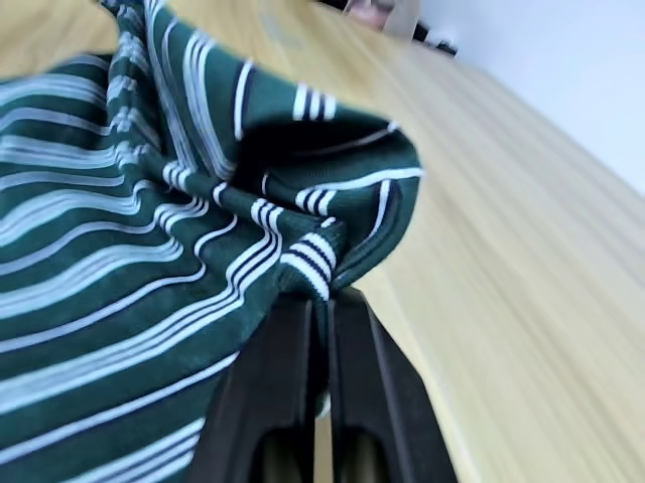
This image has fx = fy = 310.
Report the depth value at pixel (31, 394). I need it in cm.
10.5 centimetres.
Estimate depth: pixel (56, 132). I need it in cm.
17.0 centimetres.
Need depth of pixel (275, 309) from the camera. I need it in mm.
73 millimetres.
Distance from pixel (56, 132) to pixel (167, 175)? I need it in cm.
7.4 centimetres.
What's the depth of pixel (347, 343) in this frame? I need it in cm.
6.6 centimetres.
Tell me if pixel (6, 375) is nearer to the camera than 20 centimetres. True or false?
True.
